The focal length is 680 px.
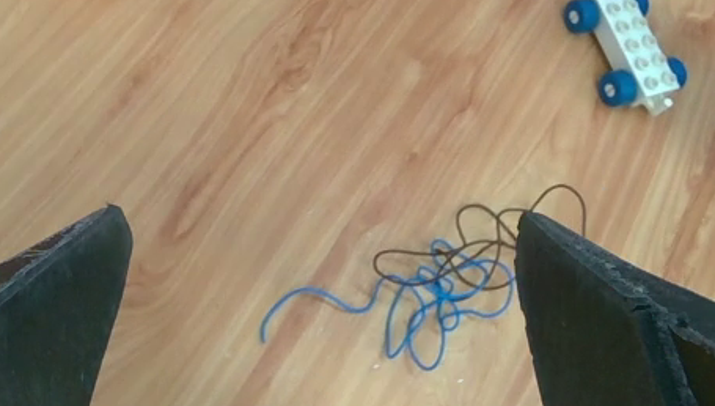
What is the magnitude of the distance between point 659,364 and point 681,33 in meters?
0.544

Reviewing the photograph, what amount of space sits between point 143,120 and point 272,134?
85 millimetres

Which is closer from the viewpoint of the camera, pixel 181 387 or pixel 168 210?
pixel 181 387

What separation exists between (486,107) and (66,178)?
29.2cm

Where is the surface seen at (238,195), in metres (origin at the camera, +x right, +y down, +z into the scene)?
(-0.077, -0.005, 0.436)

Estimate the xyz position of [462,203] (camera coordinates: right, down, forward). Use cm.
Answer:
(7.1, 0.0, 47.0)

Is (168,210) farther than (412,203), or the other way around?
(412,203)

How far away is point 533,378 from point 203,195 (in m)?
0.240

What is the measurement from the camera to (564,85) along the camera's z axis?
1.697 ft

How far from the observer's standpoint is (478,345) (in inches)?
17.51

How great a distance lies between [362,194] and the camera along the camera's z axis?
17.95 inches

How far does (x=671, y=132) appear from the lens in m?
0.527

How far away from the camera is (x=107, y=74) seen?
1.440 feet

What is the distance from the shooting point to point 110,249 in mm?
135

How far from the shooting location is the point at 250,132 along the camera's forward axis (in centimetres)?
45.0

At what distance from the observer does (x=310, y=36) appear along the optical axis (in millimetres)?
481

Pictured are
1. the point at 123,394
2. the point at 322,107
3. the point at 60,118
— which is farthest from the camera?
the point at 322,107

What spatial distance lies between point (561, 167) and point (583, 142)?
0.029 m

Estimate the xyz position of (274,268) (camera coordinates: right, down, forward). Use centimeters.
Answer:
(-5.3, 4.0, 42.9)

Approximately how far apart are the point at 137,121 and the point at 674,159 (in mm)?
392

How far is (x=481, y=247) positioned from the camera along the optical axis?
464 mm

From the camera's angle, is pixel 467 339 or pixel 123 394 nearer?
pixel 123 394

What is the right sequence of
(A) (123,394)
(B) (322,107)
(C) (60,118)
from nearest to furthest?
1. (A) (123,394)
2. (C) (60,118)
3. (B) (322,107)
